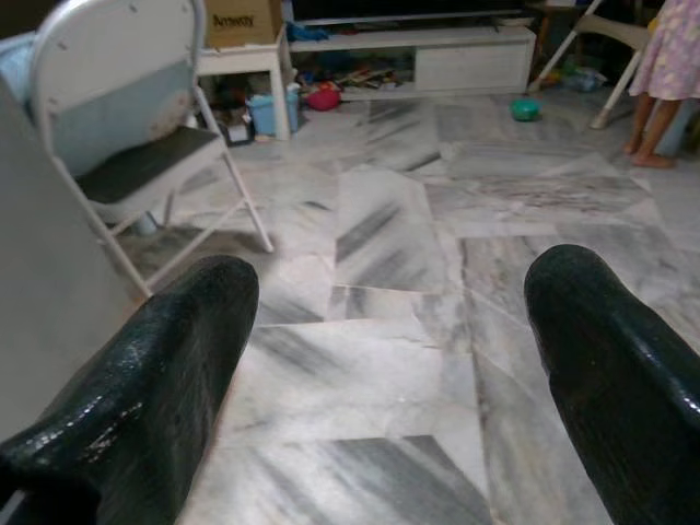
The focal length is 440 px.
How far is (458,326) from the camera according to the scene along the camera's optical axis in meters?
1.100

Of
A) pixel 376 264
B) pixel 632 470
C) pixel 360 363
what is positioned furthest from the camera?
pixel 376 264

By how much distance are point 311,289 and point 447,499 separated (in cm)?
62.6

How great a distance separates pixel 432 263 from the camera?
129.7 cm

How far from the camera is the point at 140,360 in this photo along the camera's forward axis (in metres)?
0.060

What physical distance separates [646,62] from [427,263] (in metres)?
1.084

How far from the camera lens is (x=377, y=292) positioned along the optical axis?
3.961 feet

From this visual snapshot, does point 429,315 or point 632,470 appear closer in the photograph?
point 632,470

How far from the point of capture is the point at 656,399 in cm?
6.1

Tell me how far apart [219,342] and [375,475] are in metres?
0.846

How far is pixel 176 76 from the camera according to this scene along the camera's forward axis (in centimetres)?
101.9

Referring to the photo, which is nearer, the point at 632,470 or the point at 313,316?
the point at 632,470

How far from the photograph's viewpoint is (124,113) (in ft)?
3.062

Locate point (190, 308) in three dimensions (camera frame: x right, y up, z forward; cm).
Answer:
(-2.6, -0.8, 7.3)

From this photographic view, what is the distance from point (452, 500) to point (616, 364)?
2.781ft

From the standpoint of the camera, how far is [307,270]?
1296mm

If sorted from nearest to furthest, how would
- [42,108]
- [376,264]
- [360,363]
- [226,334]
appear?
[226,334], [42,108], [360,363], [376,264]

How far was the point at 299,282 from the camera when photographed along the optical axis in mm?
1255

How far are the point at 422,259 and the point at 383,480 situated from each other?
0.653 m

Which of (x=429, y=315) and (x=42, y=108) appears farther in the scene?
(x=429, y=315)

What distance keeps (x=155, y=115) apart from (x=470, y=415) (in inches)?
38.18

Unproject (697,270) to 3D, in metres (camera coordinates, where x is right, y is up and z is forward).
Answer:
(0.975, -0.034, 1.233)

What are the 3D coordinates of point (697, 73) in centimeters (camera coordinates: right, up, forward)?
(113.5, 60.1, 144.0)
